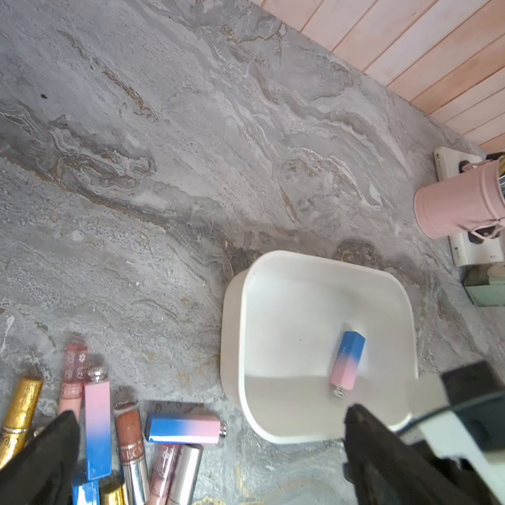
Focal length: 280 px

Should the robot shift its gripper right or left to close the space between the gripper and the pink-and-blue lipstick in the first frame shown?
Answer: right
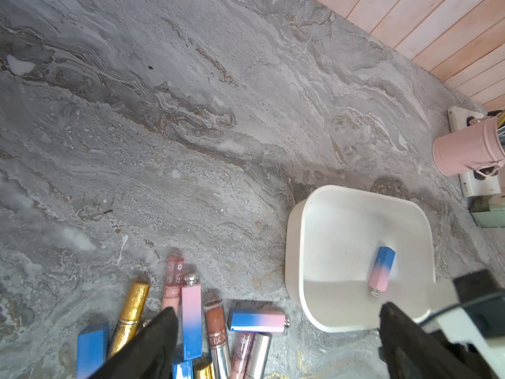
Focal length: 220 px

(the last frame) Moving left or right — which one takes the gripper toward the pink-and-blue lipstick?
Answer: right
